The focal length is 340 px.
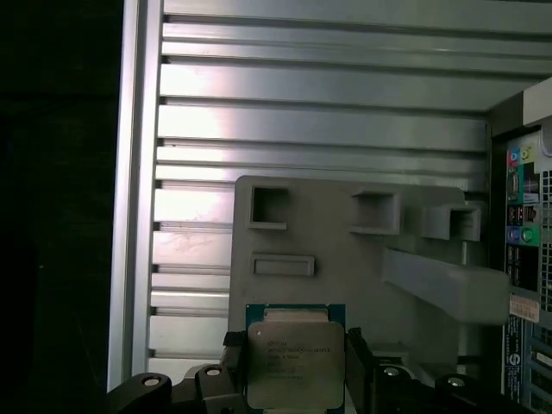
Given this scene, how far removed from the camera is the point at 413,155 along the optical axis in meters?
0.331

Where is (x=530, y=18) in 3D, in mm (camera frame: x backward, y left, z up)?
(-335, -254, 190)

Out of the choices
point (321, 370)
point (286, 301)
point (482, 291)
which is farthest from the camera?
point (286, 301)

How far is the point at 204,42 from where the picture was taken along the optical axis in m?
0.328

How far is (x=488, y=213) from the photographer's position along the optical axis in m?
0.324

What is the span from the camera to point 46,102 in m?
1.144

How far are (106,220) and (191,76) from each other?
38.25 inches

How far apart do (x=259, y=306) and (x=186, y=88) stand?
0.243 metres

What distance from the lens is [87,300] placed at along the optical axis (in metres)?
1.147

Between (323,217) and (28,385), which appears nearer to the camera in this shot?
(323,217)

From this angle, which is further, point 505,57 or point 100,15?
point 100,15

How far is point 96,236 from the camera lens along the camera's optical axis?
115.0cm

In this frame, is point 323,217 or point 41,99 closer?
point 323,217

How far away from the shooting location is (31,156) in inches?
45.05

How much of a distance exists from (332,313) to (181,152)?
0.225 meters

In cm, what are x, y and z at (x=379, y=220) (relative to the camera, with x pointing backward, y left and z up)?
(-31.6, -9.8, -0.9)

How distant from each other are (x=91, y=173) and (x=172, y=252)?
0.993m

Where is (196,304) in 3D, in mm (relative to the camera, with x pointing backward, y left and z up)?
(-322, 73, -89)

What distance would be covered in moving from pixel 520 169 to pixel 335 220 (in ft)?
0.548

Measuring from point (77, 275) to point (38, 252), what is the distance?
0.152m

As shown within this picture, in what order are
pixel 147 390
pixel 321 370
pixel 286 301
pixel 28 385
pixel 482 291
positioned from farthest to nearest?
pixel 28 385 → pixel 286 301 → pixel 482 291 → pixel 321 370 → pixel 147 390

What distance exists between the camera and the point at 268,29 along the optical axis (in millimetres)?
329

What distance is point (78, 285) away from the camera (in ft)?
3.762
